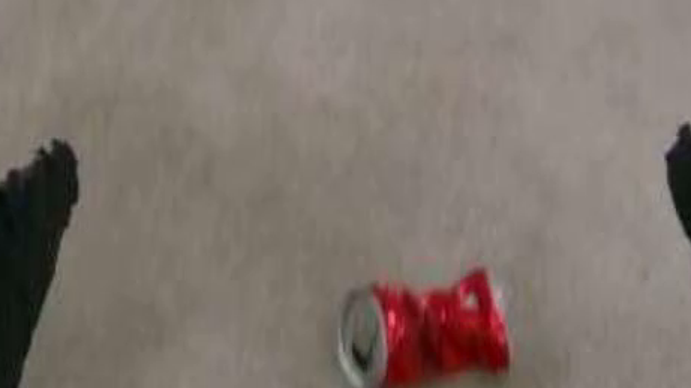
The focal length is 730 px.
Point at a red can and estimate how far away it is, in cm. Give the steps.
Location: (427, 333)
Endpoints: (339, 344), (506, 321)
Size in the image = sqrt((506 - 339)^2 + (344 - 321)^2) = 169 px
Actual size ≈ 11.6 cm
Distance from the camera = focal length * actual size / size in the image = 730 * 11.6 / 169 = 50.1 cm
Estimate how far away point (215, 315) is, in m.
0.530
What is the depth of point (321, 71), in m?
0.736
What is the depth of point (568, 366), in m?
0.552
